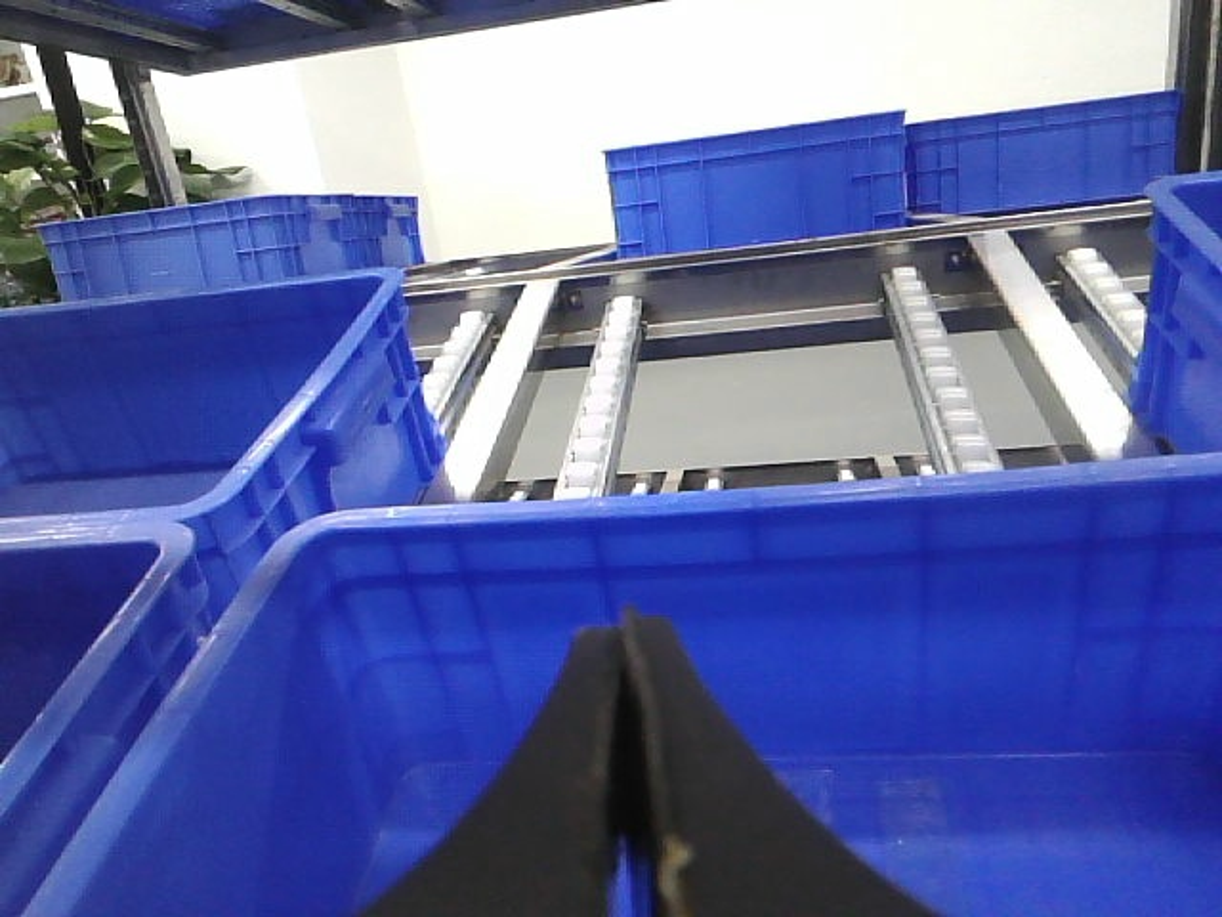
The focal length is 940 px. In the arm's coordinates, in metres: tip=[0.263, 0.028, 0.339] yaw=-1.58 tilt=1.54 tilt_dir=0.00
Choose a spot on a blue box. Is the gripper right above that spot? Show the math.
Blue box: pixel (142, 621)
Spot straight below the gripper: below the image
Error right in the image ~ -0.218 m
Error up in the image ~ 0.242 m
Image right, in the arm's axes = (cos(yaw), sin(yaw)) = (cos(-1.58), sin(-1.58)) = (-0.009, -1.000)
Image up, in the arm's axes = (-sin(yaw), cos(yaw)) = (1.000, -0.009)
Move = error right * image right + error up * image up = -0.218 * (-0.009, -1.000) + 0.242 * (1.000, -0.009) = (0.244, 0.216) m
New position = tip + move = (0.263, 0.028) + (0.244, 0.216) = (0.507, 0.244) m
Length of the move = sqrt(0.244**2 + 0.216**2) = 0.326 m
Lined up (within 0.02 m)? 0.326 >= 0.02, so no
